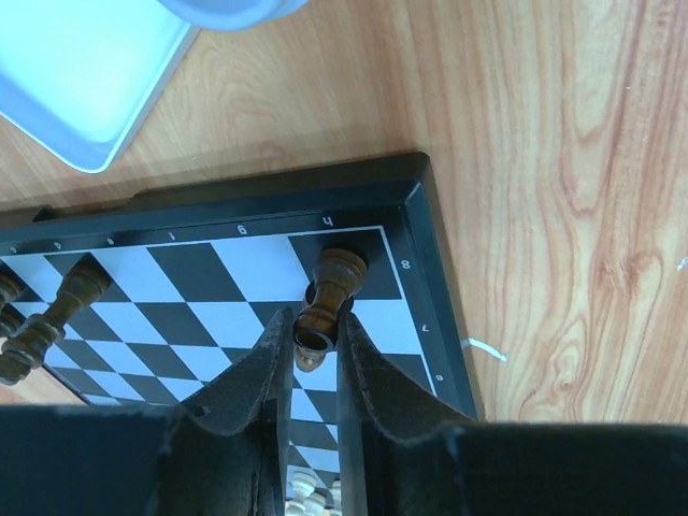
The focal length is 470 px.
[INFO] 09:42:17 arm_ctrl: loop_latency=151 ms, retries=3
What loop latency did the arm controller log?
The logged loop latency was 151 ms.
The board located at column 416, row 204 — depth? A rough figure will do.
The depth is 13 centimeters.
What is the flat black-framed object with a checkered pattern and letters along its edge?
A chessboard.
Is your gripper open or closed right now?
Closed, or nearly so.
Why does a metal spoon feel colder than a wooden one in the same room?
Metal conducts heat away from your hand faster than wood does.
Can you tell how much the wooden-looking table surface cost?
No, I can't tell its price.
